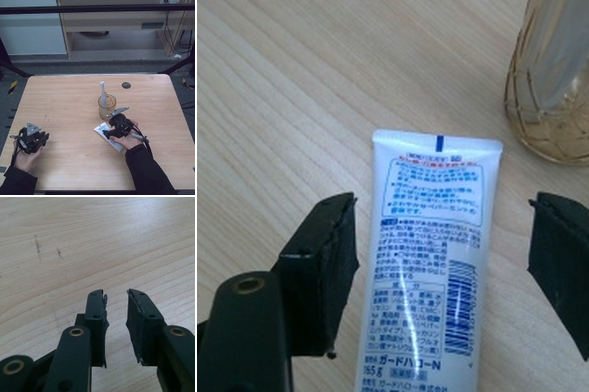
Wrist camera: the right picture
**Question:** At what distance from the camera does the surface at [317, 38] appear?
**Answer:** approx. 0.209 m

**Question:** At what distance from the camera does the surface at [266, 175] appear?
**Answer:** approx. 0.179 m

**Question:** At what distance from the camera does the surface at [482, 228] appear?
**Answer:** approx. 0.146 m

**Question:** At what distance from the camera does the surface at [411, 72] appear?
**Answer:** approx. 0.195 m

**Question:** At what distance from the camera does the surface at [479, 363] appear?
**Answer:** approx. 0.128 m

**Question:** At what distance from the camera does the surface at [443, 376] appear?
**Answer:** approx. 0.121 m

